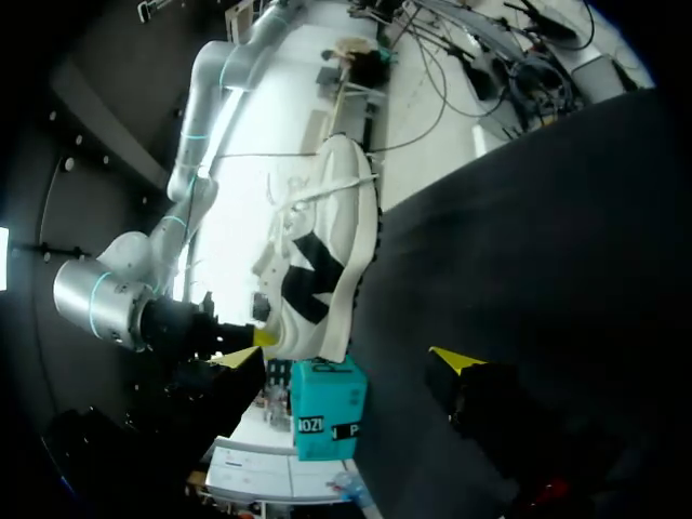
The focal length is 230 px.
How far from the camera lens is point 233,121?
2951 mm

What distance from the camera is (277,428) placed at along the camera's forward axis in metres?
2.846

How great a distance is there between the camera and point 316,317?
0.822 feet

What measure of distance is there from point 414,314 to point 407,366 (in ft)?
0.308

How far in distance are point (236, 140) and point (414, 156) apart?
2.807 metres

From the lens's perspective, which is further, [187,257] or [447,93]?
[187,257]

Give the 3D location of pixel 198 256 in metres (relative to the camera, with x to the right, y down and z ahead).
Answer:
(-2.157, -0.123, 2.820)

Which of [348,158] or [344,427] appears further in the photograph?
[344,427]

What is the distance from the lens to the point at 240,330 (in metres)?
0.264

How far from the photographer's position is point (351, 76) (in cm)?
307.6

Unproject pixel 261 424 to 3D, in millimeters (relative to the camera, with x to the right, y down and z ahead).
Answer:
(-1367, 2539, 2811)

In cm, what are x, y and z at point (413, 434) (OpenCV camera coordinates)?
(11.0, 27.8, 28.9)

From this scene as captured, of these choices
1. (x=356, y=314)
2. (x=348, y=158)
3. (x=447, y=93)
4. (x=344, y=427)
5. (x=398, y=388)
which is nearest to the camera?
(x=348, y=158)

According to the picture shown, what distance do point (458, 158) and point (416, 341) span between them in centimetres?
149.9

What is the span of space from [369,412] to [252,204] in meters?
3.190

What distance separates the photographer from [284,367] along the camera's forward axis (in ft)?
8.811

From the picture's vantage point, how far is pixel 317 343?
0.878 feet

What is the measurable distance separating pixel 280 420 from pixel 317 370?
3.319 m

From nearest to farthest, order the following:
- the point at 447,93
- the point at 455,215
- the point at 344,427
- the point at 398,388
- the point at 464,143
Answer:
the point at 455,215, the point at 398,388, the point at 344,427, the point at 464,143, the point at 447,93

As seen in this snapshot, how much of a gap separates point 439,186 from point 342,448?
663 millimetres

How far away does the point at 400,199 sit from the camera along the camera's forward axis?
7.320ft

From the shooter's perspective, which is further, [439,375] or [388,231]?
[388,231]

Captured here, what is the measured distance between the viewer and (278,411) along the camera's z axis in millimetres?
2869
